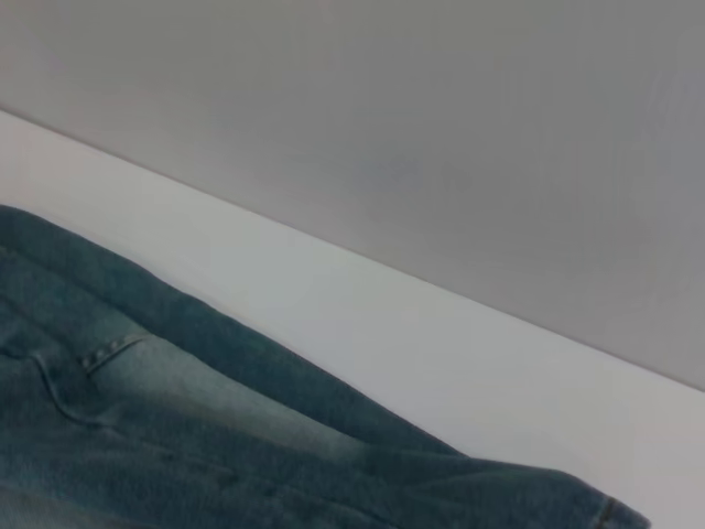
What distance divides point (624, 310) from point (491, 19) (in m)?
0.15

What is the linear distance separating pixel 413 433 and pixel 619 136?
5.81 inches

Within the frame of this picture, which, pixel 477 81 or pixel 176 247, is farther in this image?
pixel 176 247

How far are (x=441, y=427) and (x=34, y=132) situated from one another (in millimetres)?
382

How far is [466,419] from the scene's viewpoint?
0.31 m

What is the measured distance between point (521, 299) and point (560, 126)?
0.344 feet

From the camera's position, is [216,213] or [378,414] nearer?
[378,414]

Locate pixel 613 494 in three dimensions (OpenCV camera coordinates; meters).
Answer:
(0.106, 0.095, 0.282)

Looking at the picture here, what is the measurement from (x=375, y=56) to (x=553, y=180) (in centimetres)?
9.4

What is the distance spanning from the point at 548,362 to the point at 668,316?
6.1 cm

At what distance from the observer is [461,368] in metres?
0.33

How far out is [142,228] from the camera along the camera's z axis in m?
0.42

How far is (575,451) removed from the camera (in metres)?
0.30

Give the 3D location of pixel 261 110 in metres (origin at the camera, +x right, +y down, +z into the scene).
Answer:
(-0.052, -0.083, 0.358)

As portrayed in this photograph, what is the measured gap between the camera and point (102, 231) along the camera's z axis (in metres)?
0.41

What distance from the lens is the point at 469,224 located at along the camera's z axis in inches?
12.88

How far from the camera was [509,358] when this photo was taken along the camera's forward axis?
0.34 m

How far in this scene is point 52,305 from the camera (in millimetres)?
338

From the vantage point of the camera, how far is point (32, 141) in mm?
493

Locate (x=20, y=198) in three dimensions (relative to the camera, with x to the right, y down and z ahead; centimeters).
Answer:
(-22.2, -4.4, 44.2)

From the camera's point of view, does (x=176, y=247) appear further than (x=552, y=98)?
Yes
